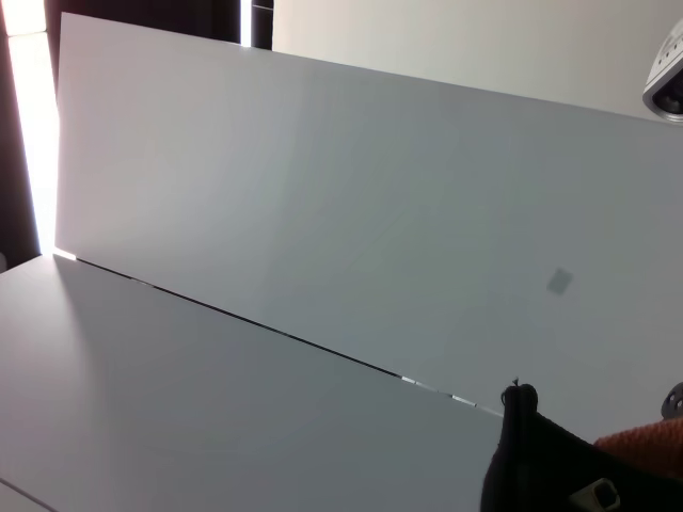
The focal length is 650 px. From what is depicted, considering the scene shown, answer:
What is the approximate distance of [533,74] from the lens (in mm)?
1398

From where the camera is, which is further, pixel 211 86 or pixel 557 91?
pixel 557 91

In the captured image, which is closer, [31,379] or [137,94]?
[31,379]

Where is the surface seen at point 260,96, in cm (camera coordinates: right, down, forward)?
(-9.2, -20.4, 81.7)

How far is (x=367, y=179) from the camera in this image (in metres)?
0.785

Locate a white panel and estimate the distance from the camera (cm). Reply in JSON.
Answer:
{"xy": [321, 213], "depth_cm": 83.0}

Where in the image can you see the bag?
(534,464)

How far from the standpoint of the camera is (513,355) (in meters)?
0.771

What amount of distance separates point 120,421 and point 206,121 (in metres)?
0.395

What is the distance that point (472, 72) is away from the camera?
1.468m

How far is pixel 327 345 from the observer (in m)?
0.888

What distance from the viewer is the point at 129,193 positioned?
968 mm

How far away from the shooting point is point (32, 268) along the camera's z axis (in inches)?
40.43

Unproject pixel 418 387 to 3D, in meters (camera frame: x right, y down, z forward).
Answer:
(0.108, 0.166, 0.835)

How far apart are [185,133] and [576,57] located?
86.1cm

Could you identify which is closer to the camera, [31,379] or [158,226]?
[31,379]

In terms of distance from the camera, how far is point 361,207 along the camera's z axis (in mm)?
801

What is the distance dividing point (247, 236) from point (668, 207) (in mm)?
514

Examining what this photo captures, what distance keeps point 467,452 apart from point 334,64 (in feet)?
1.551
